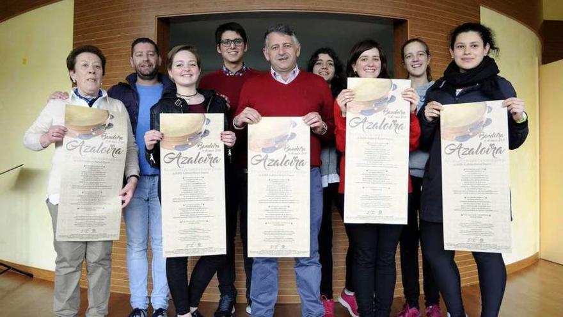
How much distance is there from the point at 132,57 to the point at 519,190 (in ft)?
12.3

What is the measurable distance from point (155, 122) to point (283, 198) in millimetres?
758

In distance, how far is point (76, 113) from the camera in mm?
1930

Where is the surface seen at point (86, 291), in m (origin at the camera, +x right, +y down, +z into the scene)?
(-1.57, 1.07, 3.20)

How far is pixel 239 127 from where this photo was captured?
2100mm

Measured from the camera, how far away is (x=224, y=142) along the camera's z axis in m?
2.03

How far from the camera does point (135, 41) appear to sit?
2391 mm

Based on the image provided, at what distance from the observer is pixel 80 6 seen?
3.38m

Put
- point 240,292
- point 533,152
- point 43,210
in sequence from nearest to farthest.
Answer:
point 240,292, point 43,210, point 533,152

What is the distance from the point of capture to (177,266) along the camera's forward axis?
2.09 meters

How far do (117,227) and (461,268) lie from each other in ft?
8.92

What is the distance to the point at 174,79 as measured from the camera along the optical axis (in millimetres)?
2084

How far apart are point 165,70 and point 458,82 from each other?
2319 mm

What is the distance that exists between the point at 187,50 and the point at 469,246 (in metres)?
1.71

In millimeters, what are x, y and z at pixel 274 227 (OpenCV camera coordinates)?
(-37, 352, 2021)

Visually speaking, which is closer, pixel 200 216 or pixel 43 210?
pixel 200 216

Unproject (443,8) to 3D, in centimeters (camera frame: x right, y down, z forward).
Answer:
(135, -125, 332)

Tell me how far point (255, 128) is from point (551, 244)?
3864 millimetres

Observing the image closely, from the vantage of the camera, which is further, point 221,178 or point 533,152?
point 533,152

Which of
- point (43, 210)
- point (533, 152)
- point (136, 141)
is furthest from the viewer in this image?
point (533, 152)

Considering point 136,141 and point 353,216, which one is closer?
point 353,216

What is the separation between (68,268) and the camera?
200 cm

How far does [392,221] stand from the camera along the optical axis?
6.43ft
